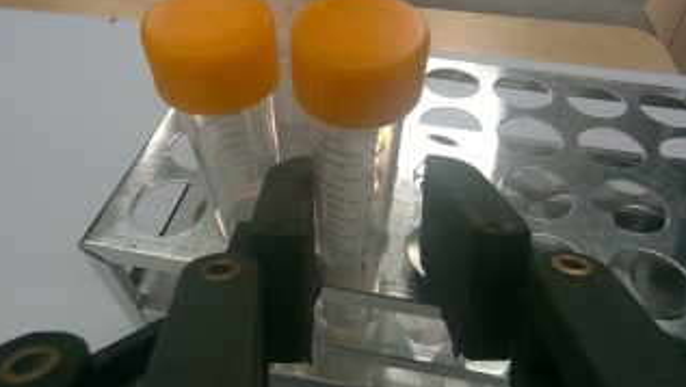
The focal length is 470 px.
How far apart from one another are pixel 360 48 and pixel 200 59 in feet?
0.075

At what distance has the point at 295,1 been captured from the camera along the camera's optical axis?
11.2 centimetres

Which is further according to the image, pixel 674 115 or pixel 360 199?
pixel 674 115

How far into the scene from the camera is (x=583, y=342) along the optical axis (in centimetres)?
5.7

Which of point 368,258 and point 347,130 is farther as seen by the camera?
point 368,258

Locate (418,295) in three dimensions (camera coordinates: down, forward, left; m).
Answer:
(0.020, 0.094, -0.015)

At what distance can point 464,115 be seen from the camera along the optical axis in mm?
145

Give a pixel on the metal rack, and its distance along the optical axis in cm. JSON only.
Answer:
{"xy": [635, 169], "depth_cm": 13.3}

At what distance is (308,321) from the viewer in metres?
0.076

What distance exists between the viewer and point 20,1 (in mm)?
390

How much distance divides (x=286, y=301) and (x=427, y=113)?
9.2 centimetres

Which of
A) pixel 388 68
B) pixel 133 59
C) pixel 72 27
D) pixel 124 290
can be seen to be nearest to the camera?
pixel 388 68

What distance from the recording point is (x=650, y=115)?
0.157 m

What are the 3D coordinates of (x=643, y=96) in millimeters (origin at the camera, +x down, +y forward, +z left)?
(-32, 158, -100)

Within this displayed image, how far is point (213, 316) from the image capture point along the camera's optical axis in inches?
2.36

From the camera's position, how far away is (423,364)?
0.115 metres

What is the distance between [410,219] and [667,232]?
6.7 cm

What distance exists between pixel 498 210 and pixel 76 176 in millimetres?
216
